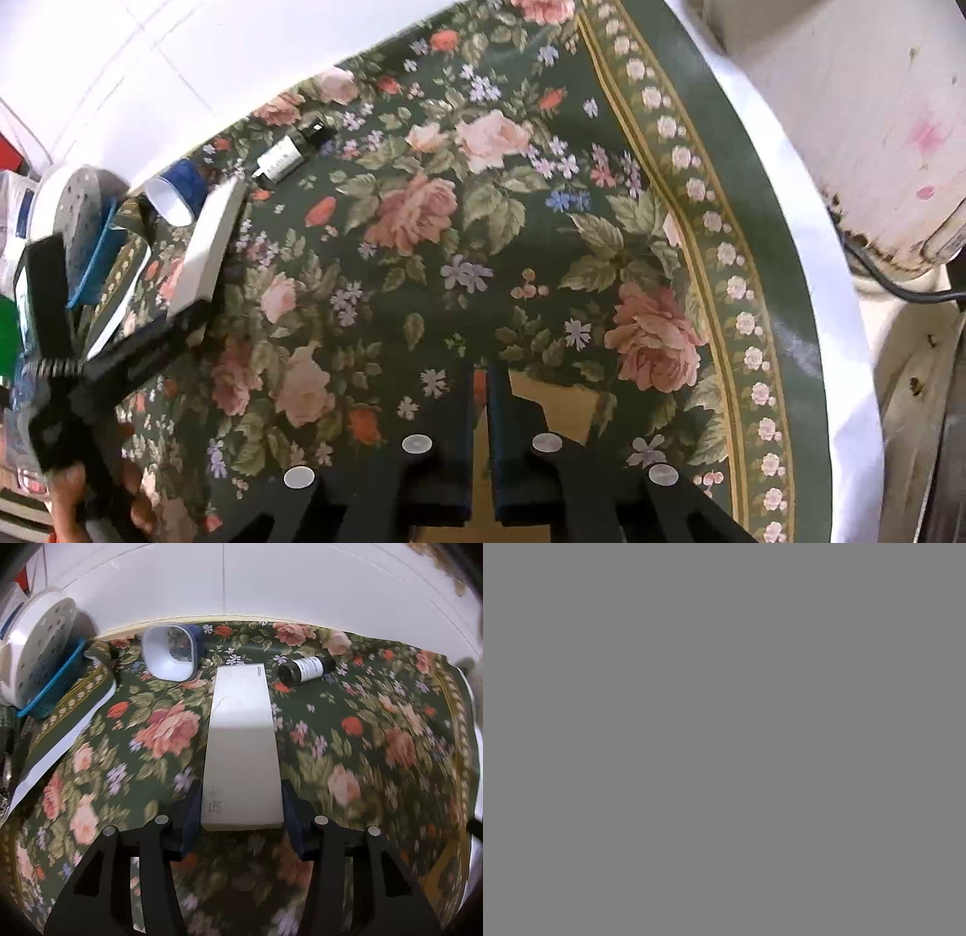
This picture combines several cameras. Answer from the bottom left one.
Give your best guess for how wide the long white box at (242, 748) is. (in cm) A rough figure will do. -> 5 cm
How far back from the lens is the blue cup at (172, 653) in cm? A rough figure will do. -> 19 cm
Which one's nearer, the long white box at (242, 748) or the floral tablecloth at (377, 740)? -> The long white box
